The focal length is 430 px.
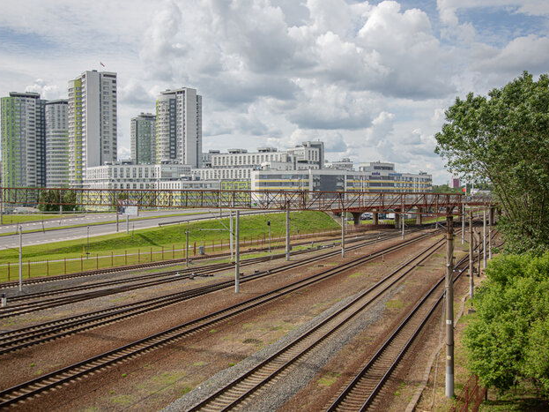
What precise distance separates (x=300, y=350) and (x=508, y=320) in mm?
9187

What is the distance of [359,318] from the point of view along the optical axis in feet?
87.2

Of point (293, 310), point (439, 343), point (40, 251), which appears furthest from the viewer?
point (40, 251)

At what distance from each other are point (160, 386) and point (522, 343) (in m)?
13.5

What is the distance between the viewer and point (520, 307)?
16236 mm

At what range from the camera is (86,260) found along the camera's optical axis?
5144cm

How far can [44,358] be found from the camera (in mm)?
19403

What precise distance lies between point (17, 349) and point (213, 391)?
10990 mm

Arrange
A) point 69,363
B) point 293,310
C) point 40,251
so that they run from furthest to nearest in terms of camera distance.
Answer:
point 40,251 > point 293,310 > point 69,363

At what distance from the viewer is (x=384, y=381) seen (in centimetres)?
1767

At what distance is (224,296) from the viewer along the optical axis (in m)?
31.9

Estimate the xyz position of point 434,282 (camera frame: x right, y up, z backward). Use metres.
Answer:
(14.29, -6.85, -38.29)

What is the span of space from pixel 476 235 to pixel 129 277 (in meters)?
65.2

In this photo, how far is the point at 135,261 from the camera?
51055 millimetres

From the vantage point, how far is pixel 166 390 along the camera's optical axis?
16.5 m

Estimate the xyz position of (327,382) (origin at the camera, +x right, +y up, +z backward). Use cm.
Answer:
(216, -721, -1750)

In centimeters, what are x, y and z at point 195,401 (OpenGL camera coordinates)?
(-287, -707, -1539)

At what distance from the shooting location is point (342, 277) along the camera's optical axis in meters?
40.3

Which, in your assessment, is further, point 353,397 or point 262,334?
point 262,334

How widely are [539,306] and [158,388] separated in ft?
48.1

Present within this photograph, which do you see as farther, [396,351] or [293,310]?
[293,310]

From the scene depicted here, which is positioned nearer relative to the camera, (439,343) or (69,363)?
(69,363)

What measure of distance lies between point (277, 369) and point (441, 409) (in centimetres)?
659
